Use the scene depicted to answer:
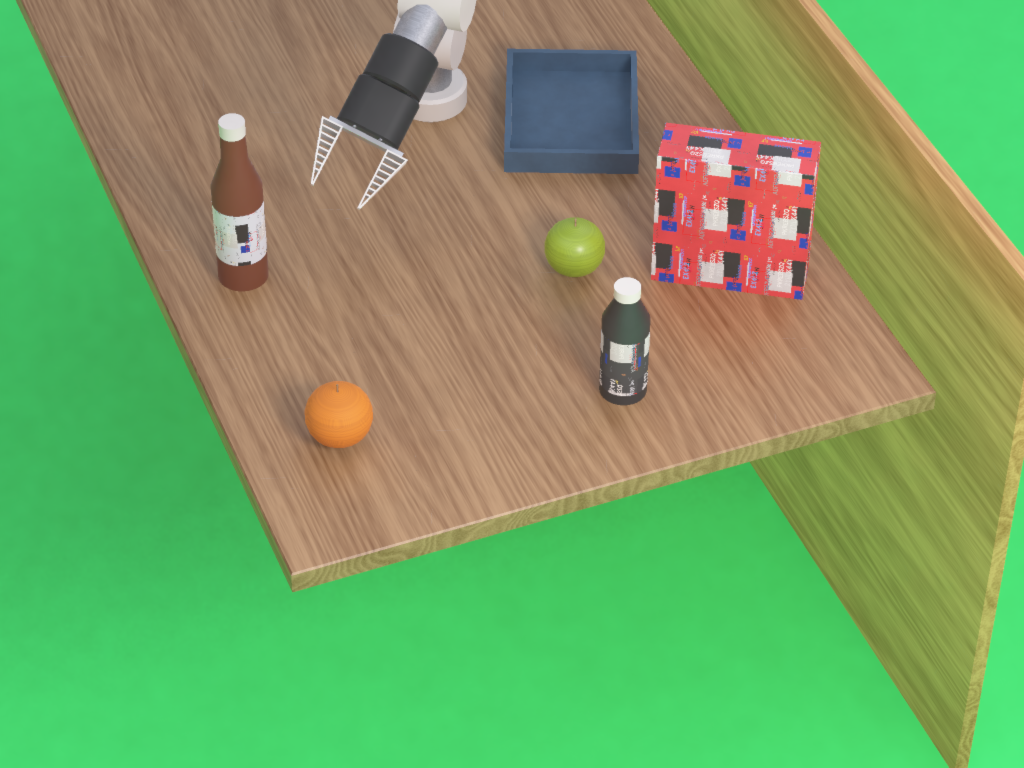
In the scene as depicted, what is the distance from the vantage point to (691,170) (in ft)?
10.790

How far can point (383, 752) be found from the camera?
382.2cm

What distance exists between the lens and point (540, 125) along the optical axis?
3.624 m

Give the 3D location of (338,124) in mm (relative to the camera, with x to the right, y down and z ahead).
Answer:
(-202, -302, 3333)

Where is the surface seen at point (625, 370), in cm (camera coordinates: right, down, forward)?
(12.7, -1.5, 321.9)

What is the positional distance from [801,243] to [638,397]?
27.3 cm

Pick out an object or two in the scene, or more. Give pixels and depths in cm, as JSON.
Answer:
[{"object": "box", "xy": [734, 210], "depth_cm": 331.6}, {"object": "bottle", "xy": [624, 345], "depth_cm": 319.3}]

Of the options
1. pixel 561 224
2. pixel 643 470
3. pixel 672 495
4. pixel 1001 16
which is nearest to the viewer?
pixel 643 470

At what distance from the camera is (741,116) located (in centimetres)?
391.2

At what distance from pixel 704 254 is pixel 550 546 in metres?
0.841

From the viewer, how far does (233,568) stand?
13.333 ft

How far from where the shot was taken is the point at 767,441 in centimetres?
322.1

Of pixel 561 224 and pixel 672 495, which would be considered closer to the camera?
pixel 561 224

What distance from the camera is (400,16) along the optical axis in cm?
337.2

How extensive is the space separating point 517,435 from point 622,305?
0.192m

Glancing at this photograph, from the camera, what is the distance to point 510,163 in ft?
11.650

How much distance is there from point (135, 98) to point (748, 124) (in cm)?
83.5
